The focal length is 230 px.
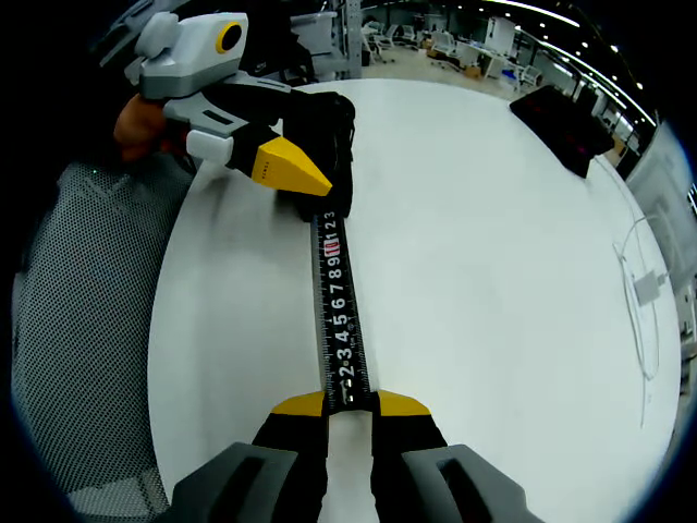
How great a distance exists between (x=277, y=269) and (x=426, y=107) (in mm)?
307

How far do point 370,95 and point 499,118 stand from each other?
0.219 m

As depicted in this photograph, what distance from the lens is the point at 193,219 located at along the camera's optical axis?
0.183m

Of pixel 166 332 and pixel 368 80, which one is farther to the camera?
pixel 368 80

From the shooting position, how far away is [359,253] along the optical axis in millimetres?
158

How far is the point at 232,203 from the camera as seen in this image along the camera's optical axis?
0.186 meters

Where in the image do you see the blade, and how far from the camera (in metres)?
(338, 312), 0.125 metres

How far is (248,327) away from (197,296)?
0.055 metres

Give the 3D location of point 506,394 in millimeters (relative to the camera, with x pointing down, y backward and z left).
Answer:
(78, -112, -104)

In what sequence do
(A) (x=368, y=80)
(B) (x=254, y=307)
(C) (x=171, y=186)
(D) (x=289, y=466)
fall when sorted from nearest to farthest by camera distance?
(D) (x=289, y=466), (B) (x=254, y=307), (C) (x=171, y=186), (A) (x=368, y=80)

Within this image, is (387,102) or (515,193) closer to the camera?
(515,193)

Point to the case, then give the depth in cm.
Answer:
(331, 131), 13.9 cm

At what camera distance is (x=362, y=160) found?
0.199 metres

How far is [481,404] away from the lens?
0.112m

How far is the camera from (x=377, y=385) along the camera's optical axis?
0.123 meters

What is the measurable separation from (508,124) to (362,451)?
1.475ft

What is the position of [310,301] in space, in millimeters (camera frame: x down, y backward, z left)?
(16, -146, 25)

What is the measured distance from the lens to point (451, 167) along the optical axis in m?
0.192

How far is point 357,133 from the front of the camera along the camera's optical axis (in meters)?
0.222
